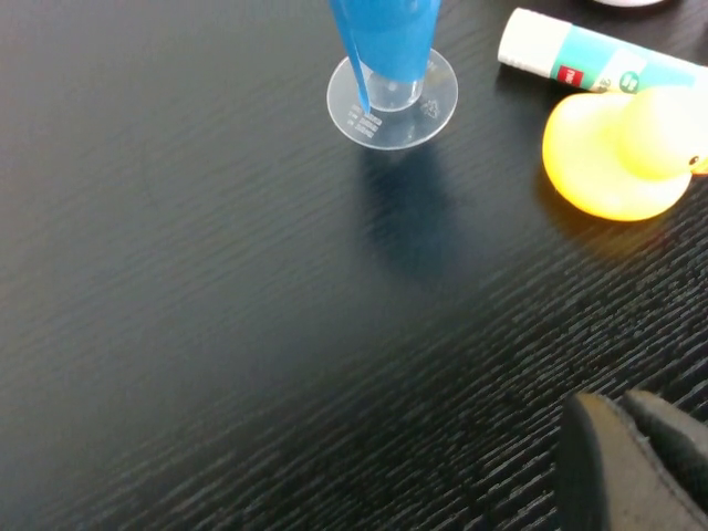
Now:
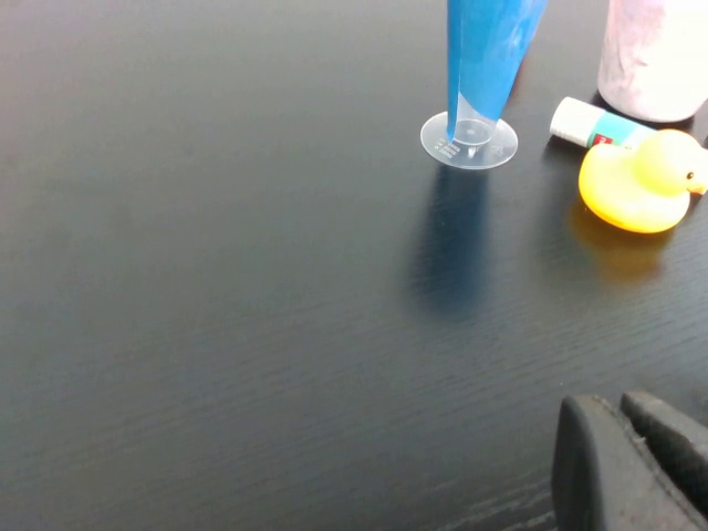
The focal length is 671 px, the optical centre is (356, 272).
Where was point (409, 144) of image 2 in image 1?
[316, 121]
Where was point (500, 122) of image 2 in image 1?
[431, 55]
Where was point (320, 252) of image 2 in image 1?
[223, 341]
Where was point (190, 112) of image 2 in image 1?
[24, 130]
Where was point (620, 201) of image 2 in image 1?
[599, 192]
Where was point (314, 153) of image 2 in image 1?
[194, 166]
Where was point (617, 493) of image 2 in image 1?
on the gripper
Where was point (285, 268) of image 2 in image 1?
[184, 378]
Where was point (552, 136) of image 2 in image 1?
[502, 65]
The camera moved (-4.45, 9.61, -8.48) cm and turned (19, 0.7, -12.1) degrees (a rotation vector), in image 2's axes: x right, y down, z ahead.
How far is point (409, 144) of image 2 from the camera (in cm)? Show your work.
In image 1: (316, 121)
Lens distortion: small
Corrected for the turn = (316, 121) rotated by (-19, -0.7, 12.1) degrees = (317, 339)
Disparity in y = 339 − 144 = 195 px
Pixels from centre = 339 − 272 = 67 px
Depth = (focal length × move down − pixels from centre × move ahead) ÷ disparity = (671 × 9.61 − 67 × (-8.48)) ÷ 195 = (6448.31 − (-568.16)) ÷ 195 = 7016.47 ÷ 195 = 36.0 cm
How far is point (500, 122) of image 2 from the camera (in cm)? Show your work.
In image 1: (431, 55)
Lens distortion: small
Corrected for the turn = (431, 55) rotated by (-19, -0.7, 12.1) degrees = (438, 302)
Disparity in y = 302 − 122 = 180 px
Pixels from centre = 302 − 272 = 30 px
Depth = (focal length × move down − pixels from centre × move ahead) ÷ disparity = (671 × 9.61 − 30 × (-8.48)) ÷ 180 = (6448.31 − (-254.4)) ÷ 180 = 6702.71 ÷ 180 = 37.2 cm
